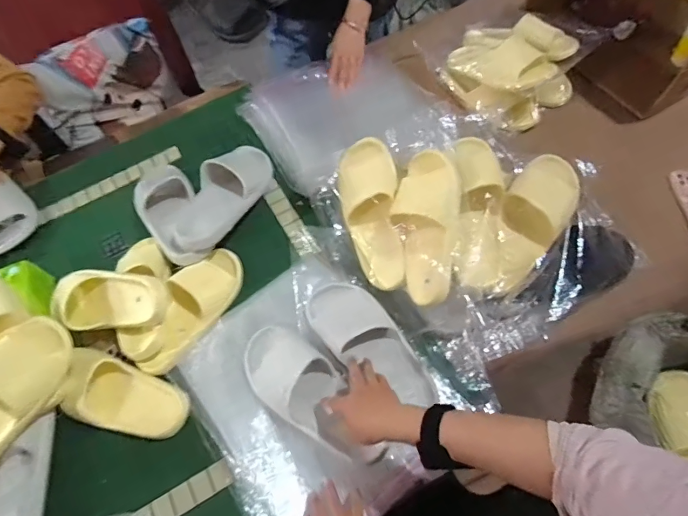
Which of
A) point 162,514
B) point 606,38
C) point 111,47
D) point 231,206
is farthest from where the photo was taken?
point 111,47

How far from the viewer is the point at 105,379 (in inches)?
27.61

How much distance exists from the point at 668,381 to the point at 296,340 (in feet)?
1.905

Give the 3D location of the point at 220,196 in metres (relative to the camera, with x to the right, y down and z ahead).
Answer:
(-0.229, -0.114, 0.797)

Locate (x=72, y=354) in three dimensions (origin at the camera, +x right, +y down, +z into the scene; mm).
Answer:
(-427, 152, 680)

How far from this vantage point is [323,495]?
0.582 m

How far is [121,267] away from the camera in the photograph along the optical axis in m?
0.762

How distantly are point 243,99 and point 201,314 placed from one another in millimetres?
497

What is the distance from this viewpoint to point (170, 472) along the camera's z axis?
64.9 cm

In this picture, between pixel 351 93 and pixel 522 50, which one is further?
pixel 351 93

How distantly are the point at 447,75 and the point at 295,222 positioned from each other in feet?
1.561

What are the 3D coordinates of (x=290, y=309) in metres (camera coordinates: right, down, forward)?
(-0.091, 0.087, 0.724)

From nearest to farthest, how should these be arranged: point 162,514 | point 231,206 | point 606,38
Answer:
point 162,514 → point 231,206 → point 606,38

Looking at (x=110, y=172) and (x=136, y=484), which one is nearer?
(x=136, y=484)

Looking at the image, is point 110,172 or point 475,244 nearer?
point 475,244

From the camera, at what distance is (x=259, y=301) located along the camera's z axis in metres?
0.743

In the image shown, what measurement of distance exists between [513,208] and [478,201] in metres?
0.063

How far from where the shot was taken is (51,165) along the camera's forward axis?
96.4 cm

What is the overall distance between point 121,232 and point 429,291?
66.3 centimetres

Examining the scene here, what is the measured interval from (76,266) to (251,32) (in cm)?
61.4

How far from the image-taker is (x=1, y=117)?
0.898 metres

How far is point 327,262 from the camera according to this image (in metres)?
0.763

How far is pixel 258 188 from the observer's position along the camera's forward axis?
81.4 centimetres
